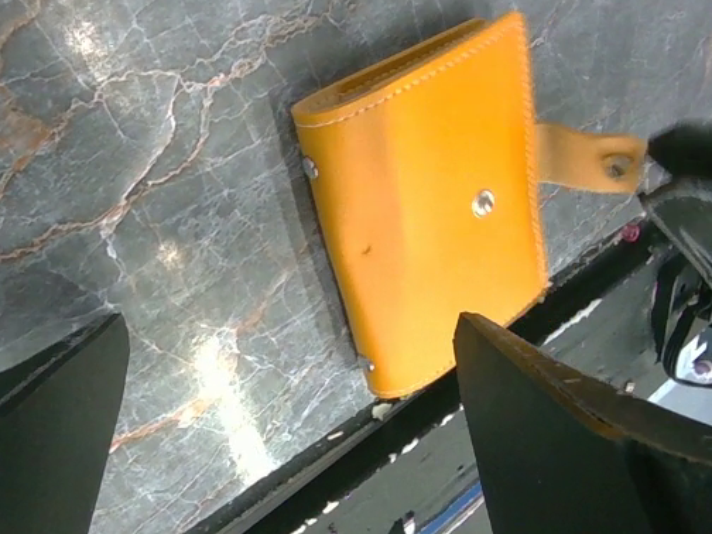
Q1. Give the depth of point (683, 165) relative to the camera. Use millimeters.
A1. I'd say 187 millimeters.

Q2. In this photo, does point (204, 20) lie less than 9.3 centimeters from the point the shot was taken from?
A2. No

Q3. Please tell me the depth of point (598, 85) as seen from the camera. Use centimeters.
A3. Around 24.3 centimeters.

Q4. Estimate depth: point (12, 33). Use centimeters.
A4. Its depth is about 11.2 centimeters.

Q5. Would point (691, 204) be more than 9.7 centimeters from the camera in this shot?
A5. Yes

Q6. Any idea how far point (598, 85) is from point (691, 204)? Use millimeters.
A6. My estimate is 94 millimeters.

